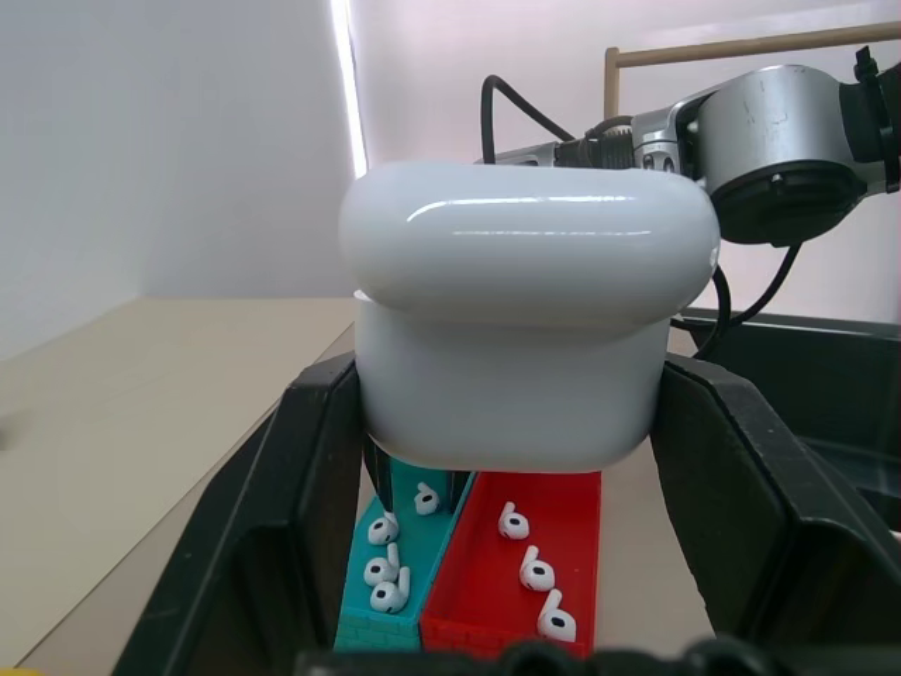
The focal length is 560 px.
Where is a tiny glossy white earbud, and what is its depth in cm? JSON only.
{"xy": [537, 573], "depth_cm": 28.0}
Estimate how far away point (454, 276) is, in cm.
7.2
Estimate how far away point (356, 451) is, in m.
0.091
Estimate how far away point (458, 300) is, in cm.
7.5
